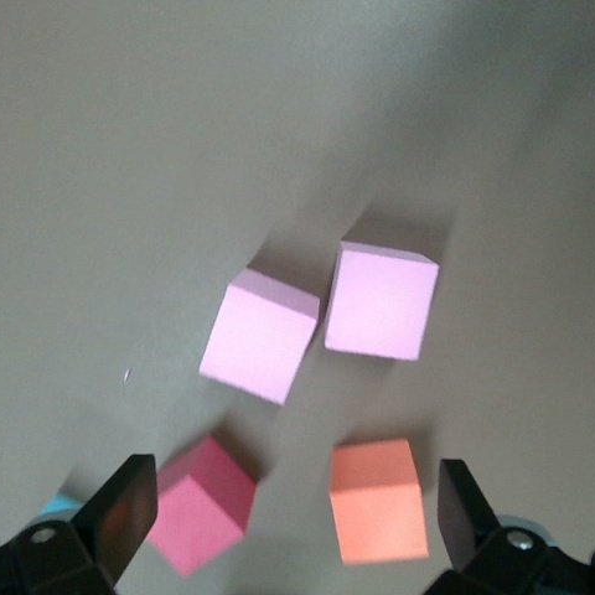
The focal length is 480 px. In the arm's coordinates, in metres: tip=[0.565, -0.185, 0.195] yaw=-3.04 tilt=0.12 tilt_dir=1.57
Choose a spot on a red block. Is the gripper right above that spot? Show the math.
Red block: at (203, 502)
Spot straight below the gripper: (318, 330)
Error right in the picture ≈ -0.081 m
Error up in the picture ≈ -0.108 m
Picture right, in the arm's axes = (cos(yaw), sin(yaw)) = (cos(-3.04), sin(-3.04)) = (-0.995, -0.101)
Picture up, in the arm's axes = (-sin(yaw), cos(yaw)) = (0.101, -0.995)
Move = error right × picture right + error up × picture up = -0.081 × (-0.995, -0.101) + (-0.108) × (0.101, -0.995) = (0.070, 0.116) m
Target = tip + move = (0.565, -0.185) + (0.070, 0.116) = (0.635, -0.069) m
Length of the move = √(0.070² + 0.116²) = 0.135 m
Lined up (within 0.02 m)? 0.135 ≥ 0.02, so no
